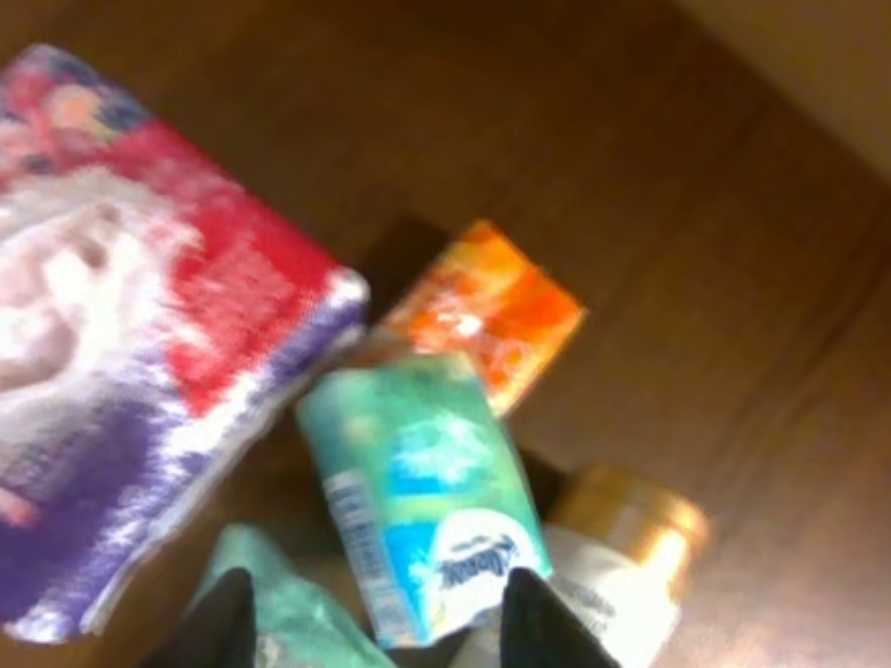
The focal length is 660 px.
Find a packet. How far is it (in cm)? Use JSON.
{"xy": [425, 480], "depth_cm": 18.4}
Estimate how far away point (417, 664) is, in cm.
22.1
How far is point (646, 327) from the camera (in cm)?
26.4
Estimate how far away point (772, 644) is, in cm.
24.4
